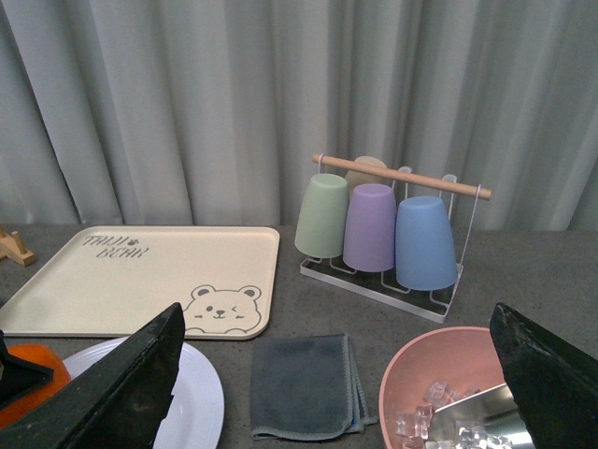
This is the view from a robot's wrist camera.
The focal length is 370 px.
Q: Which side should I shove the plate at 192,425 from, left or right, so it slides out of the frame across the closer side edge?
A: Right.
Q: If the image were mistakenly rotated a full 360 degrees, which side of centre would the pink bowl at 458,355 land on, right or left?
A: Right.
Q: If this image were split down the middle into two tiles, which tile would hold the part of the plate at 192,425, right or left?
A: Left.
